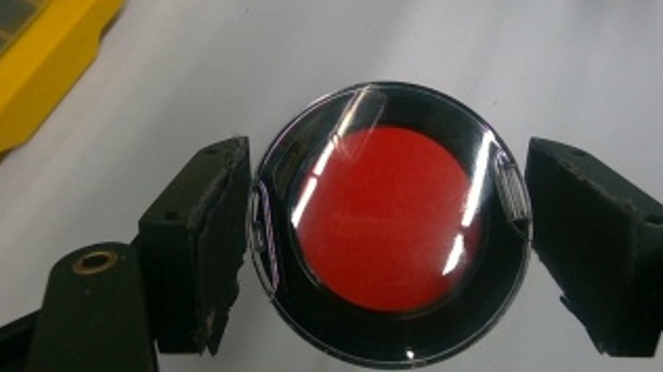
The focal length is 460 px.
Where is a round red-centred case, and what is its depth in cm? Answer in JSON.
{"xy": [387, 223], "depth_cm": 8.5}
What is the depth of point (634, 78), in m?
0.224
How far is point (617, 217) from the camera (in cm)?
7.0
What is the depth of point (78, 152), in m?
0.192
